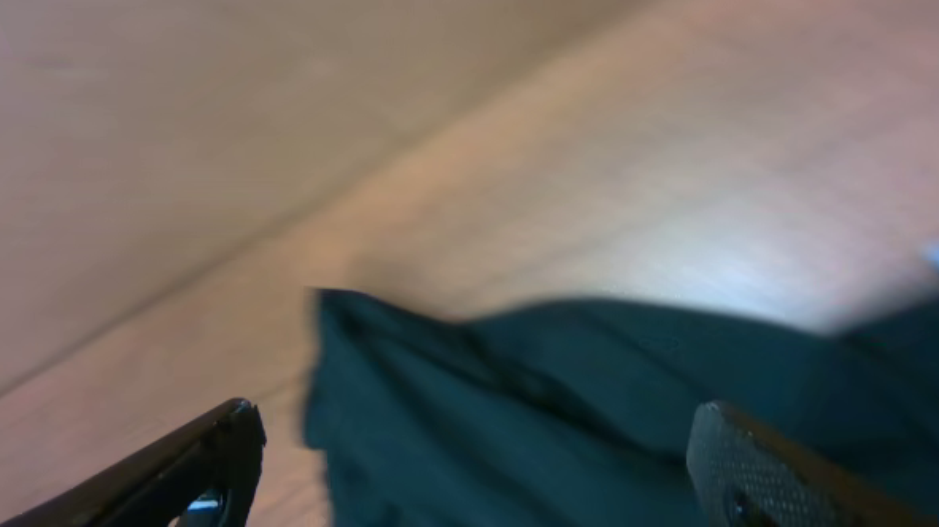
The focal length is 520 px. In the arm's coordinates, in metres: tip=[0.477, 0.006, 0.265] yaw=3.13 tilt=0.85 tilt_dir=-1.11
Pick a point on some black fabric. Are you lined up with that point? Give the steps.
Black fabric: pixel (502, 421)
Going straight down, the gripper lands at: (672, 411)
Offset right in the picture: about -0.101 m
Offset up in the picture: about -0.006 m
Picture right, in the arm's axes = (cos(yaw), sin(yaw)) = (cos(3.13), sin(3.13)) = (-1.000, 0.012)
Picture up, in the arm's axes = (-sin(yaw), cos(yaw)) = (-0.012, -1.000)
Move = offset right * picture right + offset up * picture up = -0.101 * (-1.000, 0.012) + (-0.006) * (-0.012, -1.000) = (0.101, 0.005) m
Goal = tip + move = (0.477, 0.006) + (0.101, 0.005) = (0.578, 0.011) m
Length of the move = sqrt(0.101^2 + 0.005^2) = 0.101 m
Lined up (within 0.02 m)? 0.101 >= 0.02, so no
